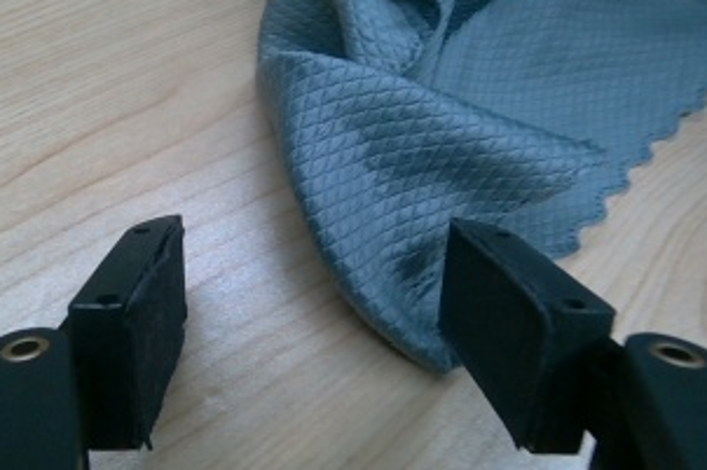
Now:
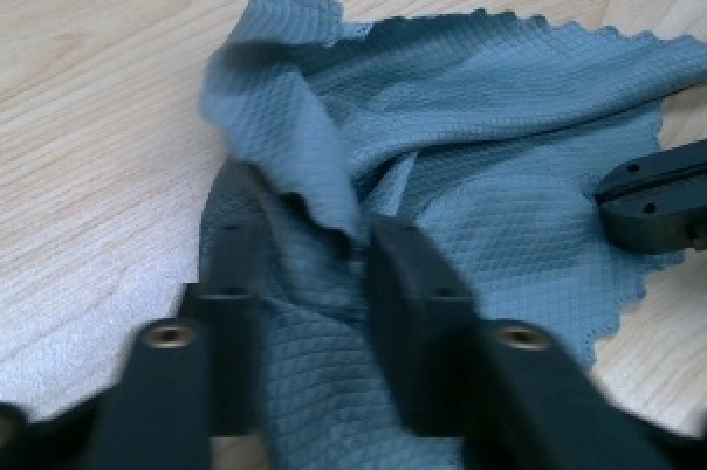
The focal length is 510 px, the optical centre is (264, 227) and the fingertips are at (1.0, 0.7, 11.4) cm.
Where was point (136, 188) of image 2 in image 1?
[193, 16]
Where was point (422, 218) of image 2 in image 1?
[472, 24]
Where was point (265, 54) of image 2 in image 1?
out of view
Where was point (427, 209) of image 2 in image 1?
[470, 19]
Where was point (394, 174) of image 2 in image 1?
out of view
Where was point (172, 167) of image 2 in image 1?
[223, 2]
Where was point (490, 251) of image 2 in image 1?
[539, 57]
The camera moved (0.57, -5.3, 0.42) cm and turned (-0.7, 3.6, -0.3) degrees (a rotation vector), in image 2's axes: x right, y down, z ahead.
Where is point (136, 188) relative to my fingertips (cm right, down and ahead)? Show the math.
Match in image 1: (193, 16)
Lens distortion: small
With the camera's turn undone = (193, 16) rotated by (0.7, -3.6, 0.3) degrees = (161, 6)
Shift in y = 6 - 188 = -182 px
Pixels from centre = 6 - 227 = -221 px
Depth = (focal length · move down - pixels from centre · move ahead) / shift = (510 · (-5.3) - (-221) · 0.42) / (-182) = (-2703 - (-92.82)) / (-182) = -2610.18 / (-182) = 14.3 cm
Right of the camera = (x - centre x) · depth / focal length = (136 - 264) · 14.3 / 510 = -3.6 cm
Down from the camera = (y - centre y) · depth / focal length = (188 - 227) · 14.3 / 510 = -1.1 cm
From the fingertips = (right, down, depth) - fingertips = (-3.6, -1.1, 14.3) - (1.0, 0.7, 11.4) = (-4.6, -1.8, 2.9) cm
Between the fingers? no
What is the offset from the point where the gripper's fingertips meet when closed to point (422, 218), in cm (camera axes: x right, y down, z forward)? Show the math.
Match in image 1: (472, 24)
Lens distortion: small
With the camera's turn undone = (472, 24) rotated by (0.7, -3.6, 0.3) degrees = (437, 23)
Shift in y = 23 - 218 = -195 px
Pixels from centre = 23 - 227 = -204 px
Depth = (focal length · move down - pixels from centre · move ahead) / shift = (510 · (-5.3) - (-204) · 0.42) / (-195) = (-2703 - (-85.68)) / (-195) = -2617.32 / (-195) = 13.4 cm
Right of the camera = (x - centre x) · depth / focal length = (422 - 264) · 13.4 / 510 = 4.2 cm
Down from the camera = (y - centre y) · depth / focal length = (218 - 227) · 13.4 / 510 = -0.2 cm
From the fingertips = (right, down, depth) - fingertips = (4.2, -0.2, 13.4) - (1.0, 0.7, 11.4) = (3.2, -0.9, 2.0) cm
Between the fingers? no
